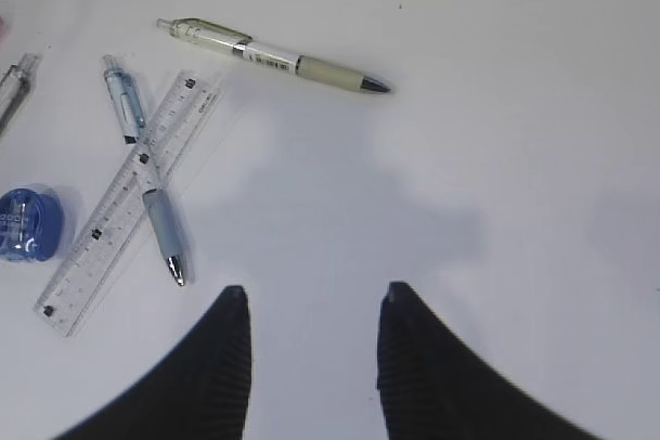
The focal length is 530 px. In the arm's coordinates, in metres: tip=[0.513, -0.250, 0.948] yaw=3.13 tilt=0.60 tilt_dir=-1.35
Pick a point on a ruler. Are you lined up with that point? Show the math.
Ruler: at (64, 302)
Spot straight below the gripper: (351, 282)
Offset right in the picture: about -0.160 m
Offset up in the picture: about -0.011 m
Picture right, in the arm's axes = (cos(yaw), sin(yaw)) = (cos(3.13), sin(3.13)) = (-1.000, 0.012)
Picture up, in the arm's axes = (-sin(yaw), cos(yaw)) = (-0.012, -1.000)
Move = offset right * picture right + offset up * picture up = -0.160 * (-1.000, 0.012) + (-0.011) * (-0.012, -1.000) = (0.160, 0.009) m
New position = tip + move = (0.513, -0.250) + (0.160, 0.009) = (0.673, -0.241) m
Distance to move = sqrt(0.160^2 + 0.009^2) = 0.160 m
Lined up (within 0.02 m)? 0.160 >= 0.02, so no
